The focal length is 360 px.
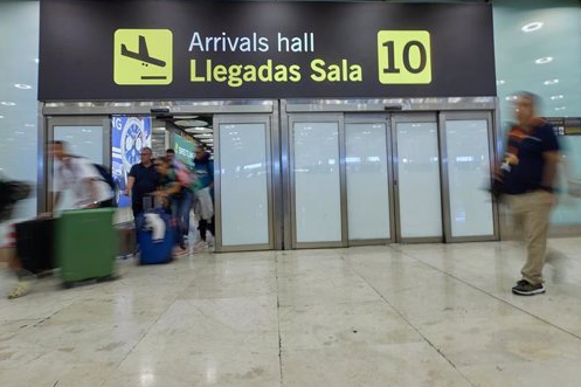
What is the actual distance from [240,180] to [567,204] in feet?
15.7

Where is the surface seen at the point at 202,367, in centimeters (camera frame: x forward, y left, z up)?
(196, 46, -91)

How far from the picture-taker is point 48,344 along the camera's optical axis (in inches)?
92.1

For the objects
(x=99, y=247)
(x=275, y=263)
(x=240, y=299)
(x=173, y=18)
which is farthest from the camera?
(x=173, y=18)

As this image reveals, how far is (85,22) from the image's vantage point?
5300mm

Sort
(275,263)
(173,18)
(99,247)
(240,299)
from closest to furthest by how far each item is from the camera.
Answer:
(240,299) < (99,247) < (275,263) < (173,18)

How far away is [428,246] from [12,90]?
21.8 ft

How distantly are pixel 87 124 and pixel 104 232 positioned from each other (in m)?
2.39

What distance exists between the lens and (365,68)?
5510 millimetres

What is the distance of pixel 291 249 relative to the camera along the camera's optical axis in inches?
216

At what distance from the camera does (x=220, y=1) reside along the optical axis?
17.9 ft

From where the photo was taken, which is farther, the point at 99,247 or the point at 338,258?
the point at 338,258

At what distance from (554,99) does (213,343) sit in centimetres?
640

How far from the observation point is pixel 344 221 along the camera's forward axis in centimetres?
558

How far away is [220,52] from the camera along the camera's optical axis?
17.8 ft

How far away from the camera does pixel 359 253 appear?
5.08m

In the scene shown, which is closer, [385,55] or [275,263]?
[275,263]

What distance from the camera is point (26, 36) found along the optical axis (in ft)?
17.5

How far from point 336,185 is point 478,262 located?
2.24m

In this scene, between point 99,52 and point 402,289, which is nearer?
point 402,289

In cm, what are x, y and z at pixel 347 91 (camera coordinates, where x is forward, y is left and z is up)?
(549, -90, 160)

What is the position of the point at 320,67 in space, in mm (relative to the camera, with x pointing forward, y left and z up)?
(5468, -482, 1978)

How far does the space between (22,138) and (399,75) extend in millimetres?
5759
